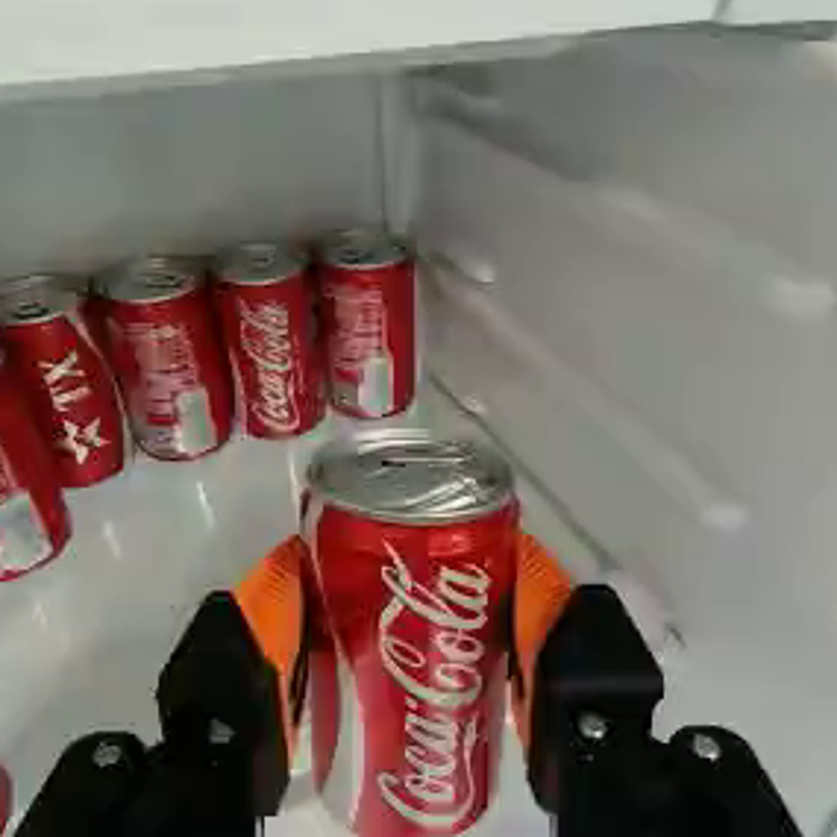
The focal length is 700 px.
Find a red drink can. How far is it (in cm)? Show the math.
Location: (33, 315)
Opposite edges: (15, 281), (119, 472)
Span in the image = √((119 − 15)² + (472 − 281)²) = 217 px
True span ≈ 10.9 cm
Distance from the camera = focal length × true span ÷ span in the image = 700 × 10.9 ÷ 217 = 35.2 cm
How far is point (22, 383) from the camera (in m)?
0.338
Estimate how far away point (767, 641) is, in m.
0.255
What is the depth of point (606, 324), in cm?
29.3
